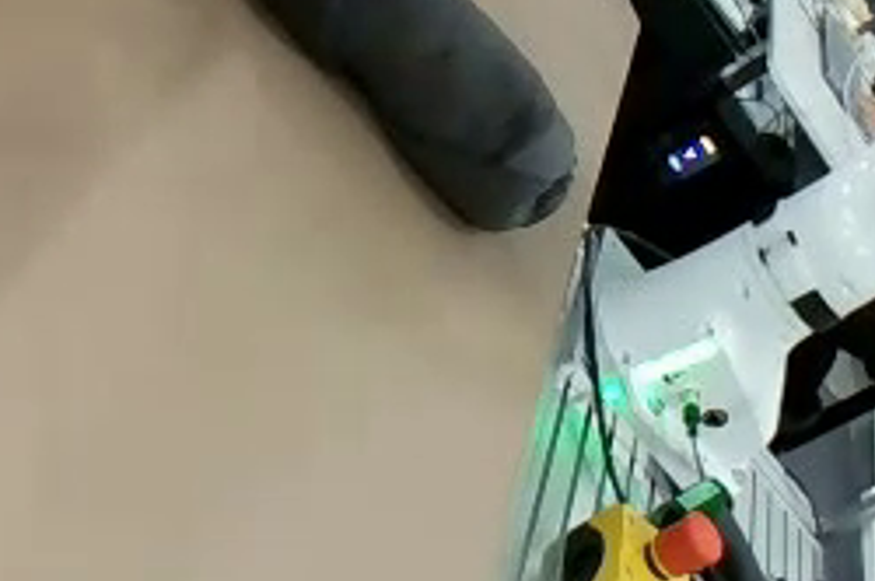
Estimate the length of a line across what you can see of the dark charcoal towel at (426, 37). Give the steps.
True size: about 6.9 cm
Edge pixels: (364, 95), (467, 0)
Size in pixels = sqrt((467 - 364)^2 + (95 - 0)^2) = 140 px
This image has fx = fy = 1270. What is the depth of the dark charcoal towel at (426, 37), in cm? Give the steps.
Distance = focal length * true size / size in pixels = 1270 * 6.9 / 140 = 62.6 cm
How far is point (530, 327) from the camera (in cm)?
66.9
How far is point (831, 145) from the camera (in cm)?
223.9
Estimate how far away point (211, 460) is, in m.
0.433
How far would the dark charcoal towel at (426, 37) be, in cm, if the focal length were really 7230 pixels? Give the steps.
Distance = focal length * true size / size in pixels = 7230 * 6.9 / 140 = 356.3 cm
